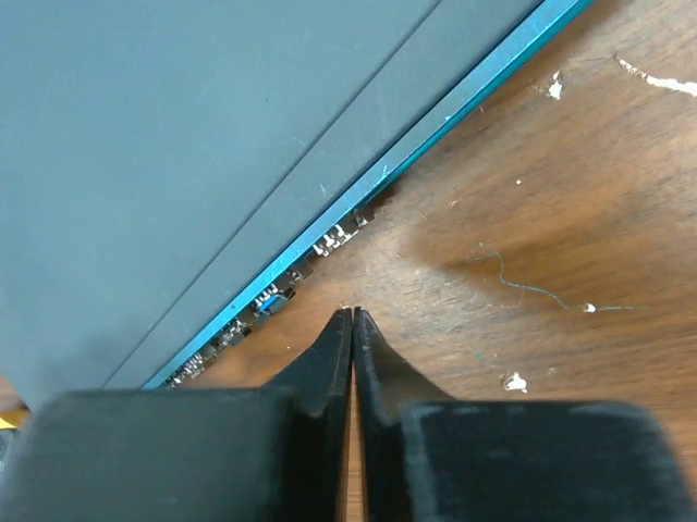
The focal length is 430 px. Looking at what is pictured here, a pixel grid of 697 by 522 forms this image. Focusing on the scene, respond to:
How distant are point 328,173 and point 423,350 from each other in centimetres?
9.4

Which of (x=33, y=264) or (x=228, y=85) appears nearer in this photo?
(x=228, y=85)

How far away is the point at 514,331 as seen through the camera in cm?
16.1

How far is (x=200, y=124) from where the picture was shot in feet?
0.447

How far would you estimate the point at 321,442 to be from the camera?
1.84 inches

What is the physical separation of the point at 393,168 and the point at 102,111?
0.114m

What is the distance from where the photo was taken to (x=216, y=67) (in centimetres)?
12.6

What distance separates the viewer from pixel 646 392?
0.147 m

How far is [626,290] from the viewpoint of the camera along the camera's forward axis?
5.44 inches

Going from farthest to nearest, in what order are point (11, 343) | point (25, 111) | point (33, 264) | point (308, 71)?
point (11, 343) → point (33, 264) → point (25, 111) → point (308, 71)

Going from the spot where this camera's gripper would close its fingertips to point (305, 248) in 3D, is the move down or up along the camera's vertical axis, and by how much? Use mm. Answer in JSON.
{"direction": "up", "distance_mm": 24}

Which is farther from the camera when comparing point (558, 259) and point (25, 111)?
point (25, 111)

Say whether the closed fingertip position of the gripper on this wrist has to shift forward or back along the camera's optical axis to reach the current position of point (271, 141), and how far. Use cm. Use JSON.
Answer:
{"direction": "back", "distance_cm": 2.2}

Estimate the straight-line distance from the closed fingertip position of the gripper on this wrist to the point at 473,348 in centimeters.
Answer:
5.5

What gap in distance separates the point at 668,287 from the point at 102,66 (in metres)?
0.200

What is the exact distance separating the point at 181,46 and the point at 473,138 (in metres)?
0.096

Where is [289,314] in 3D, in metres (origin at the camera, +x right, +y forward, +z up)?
(-0.033, 0.211, -0.023)

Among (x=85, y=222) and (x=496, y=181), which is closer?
(x=496, y=181)

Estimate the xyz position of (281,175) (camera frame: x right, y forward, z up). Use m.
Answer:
(-0.023, 0.130, 0.028)

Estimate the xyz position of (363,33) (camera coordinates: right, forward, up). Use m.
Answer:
(0.001, 0.103, 0.057)

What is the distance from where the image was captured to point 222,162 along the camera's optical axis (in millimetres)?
138

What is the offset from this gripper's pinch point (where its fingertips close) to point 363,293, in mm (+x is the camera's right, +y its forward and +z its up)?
(4, 37, 7)

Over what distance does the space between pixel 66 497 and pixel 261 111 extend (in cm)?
11.4

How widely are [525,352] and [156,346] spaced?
160 millimetres

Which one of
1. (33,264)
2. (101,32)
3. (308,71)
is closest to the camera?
(308,71)

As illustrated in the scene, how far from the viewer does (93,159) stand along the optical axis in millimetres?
166

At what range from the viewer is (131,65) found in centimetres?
14.0
